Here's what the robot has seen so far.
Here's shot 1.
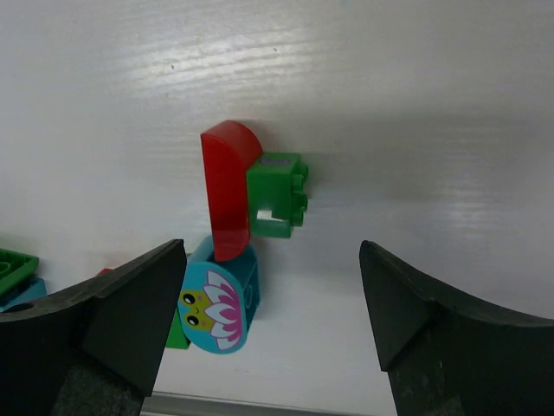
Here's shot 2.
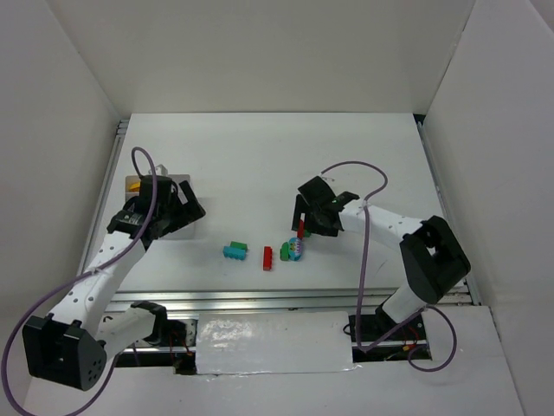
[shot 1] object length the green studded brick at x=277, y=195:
0.04 metres
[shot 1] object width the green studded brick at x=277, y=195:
0.03 metres
